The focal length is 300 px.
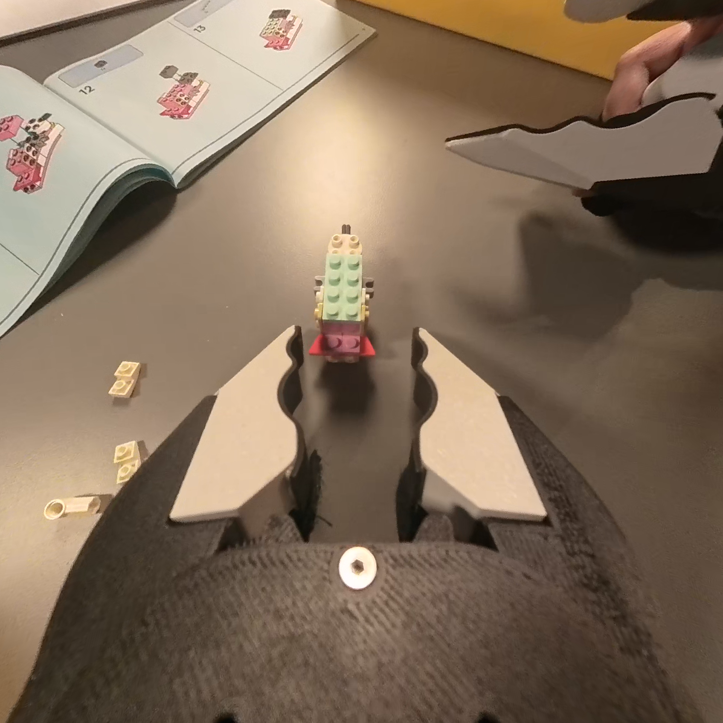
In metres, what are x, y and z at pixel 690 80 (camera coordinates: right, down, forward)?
(0.138, -0.118, 0.128)

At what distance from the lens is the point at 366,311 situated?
0.420ft

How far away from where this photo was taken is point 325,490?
13.5cm

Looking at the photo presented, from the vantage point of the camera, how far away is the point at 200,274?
165 mm

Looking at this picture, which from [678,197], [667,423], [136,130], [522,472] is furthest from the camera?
[136,130]

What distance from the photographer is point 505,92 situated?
0.711ft

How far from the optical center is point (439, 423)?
0.083m

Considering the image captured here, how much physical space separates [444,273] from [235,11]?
0.266m

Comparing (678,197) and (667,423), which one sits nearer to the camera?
(678,197)

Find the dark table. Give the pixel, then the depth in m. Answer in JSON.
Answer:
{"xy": [520, 347], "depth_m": 0.159}

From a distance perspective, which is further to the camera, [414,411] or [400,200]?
[400,200]

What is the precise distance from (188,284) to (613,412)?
0.228 metres

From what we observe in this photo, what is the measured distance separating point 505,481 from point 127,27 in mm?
372

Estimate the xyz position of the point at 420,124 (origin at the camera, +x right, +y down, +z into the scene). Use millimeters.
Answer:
(39, -159, 204)

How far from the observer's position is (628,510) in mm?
137

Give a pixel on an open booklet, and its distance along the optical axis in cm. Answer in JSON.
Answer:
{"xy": [117, 110], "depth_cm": 19.1}

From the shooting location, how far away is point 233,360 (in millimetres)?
151

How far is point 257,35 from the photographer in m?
0.223

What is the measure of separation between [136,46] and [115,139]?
113 mm
